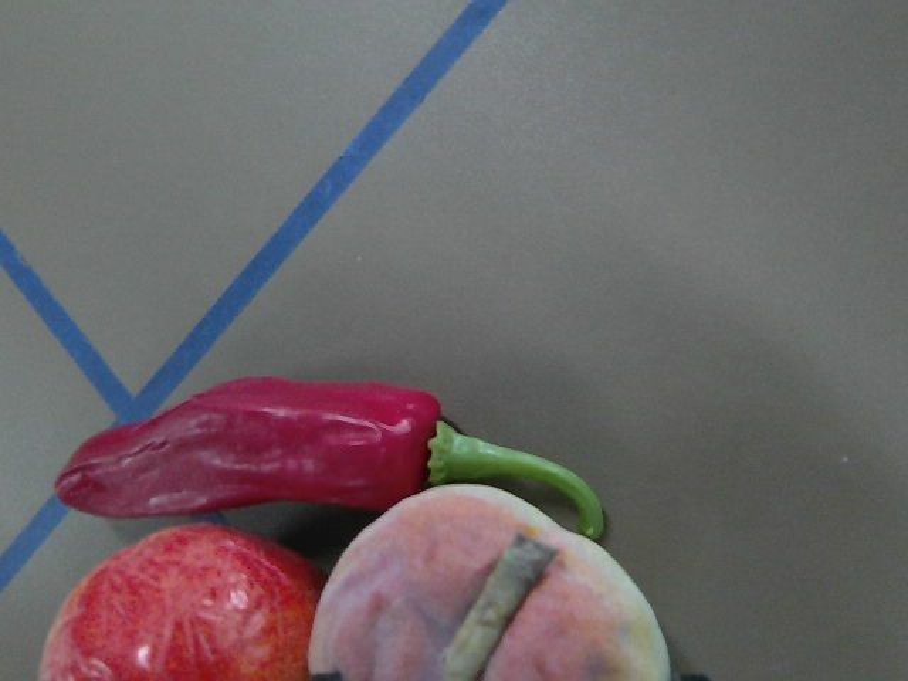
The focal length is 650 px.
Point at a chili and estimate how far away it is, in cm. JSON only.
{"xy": [250, 440], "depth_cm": 18.0}
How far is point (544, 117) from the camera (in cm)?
20.2
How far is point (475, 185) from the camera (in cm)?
20.6
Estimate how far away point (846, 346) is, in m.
0.173
